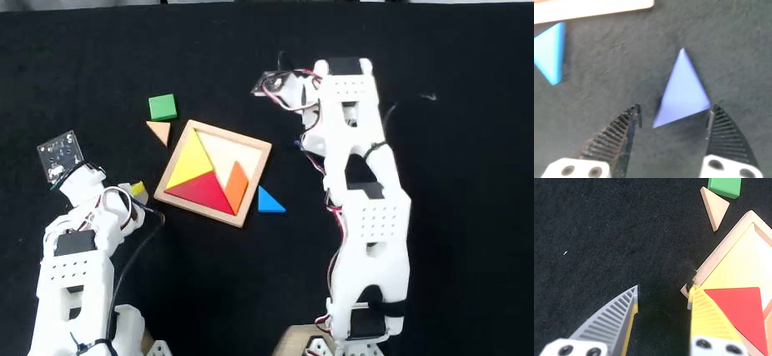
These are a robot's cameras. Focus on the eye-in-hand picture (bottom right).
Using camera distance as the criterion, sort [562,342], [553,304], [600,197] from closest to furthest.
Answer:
[562,342] → [553,304] → [600,197]

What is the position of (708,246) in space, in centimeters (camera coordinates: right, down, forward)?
(6.2, -1.9, 17.6)

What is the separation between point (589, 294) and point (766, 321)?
17.6 centimetres

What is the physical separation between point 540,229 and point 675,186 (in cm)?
13.8

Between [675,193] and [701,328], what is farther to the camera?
[675,193]

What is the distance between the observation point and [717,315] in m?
0.101

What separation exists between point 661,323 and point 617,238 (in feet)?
0.296

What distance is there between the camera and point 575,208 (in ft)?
0.520

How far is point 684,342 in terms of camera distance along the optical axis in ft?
0.519

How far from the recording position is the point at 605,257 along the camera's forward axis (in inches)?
6.16

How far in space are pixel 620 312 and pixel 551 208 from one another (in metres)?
0.120

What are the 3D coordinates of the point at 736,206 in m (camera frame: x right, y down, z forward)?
(0.097, -0.064, 0.188)

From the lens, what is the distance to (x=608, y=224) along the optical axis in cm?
16.2

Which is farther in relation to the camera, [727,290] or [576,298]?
[727,290]

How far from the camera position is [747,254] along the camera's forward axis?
179mm

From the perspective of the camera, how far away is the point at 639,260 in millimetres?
162

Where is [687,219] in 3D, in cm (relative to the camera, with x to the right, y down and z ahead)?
(4.0, -4.7, 17.6)

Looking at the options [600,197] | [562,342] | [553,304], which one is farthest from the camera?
[600,197]

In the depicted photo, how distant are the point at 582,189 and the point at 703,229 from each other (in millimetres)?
127

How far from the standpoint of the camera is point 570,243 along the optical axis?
153mm

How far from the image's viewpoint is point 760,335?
0.167m
